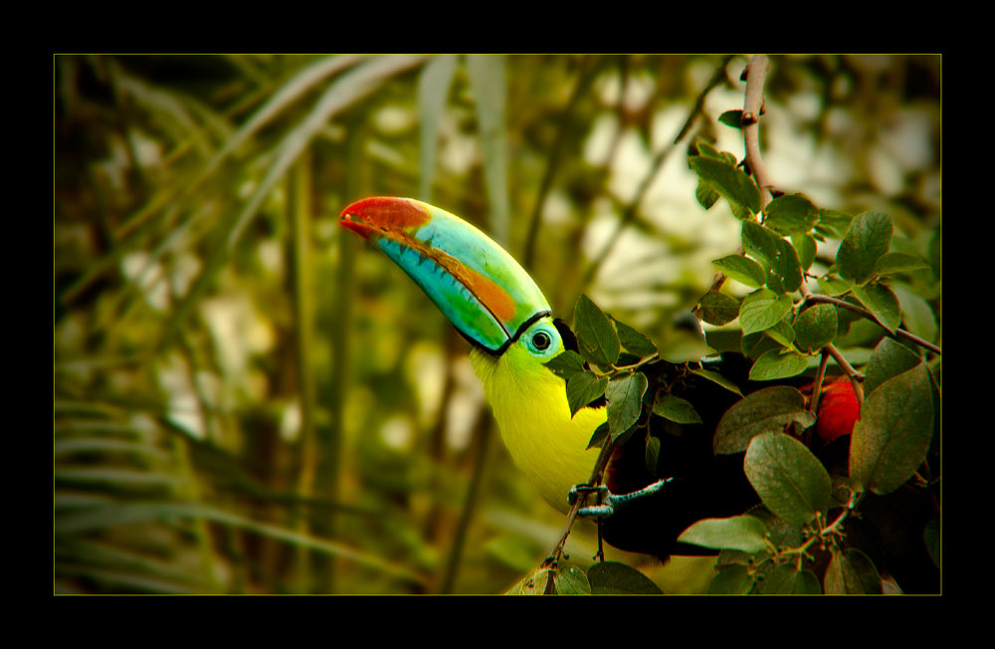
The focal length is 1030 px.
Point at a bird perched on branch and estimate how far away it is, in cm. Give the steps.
Pixel: (540, 393)
Edge pixels: (357, 202), (711, 517)
Size in pixels = √((711 − 357)² + (517 − 202)²) = 474 px
Real size ≈ 26.0 cm
Distance from the camera = focal length × real size / size in pixels = 1030 × 26.0 / 474 = 56.5 cm
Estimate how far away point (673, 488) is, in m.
0.547
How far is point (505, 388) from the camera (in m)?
0.588
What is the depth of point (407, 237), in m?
0.561
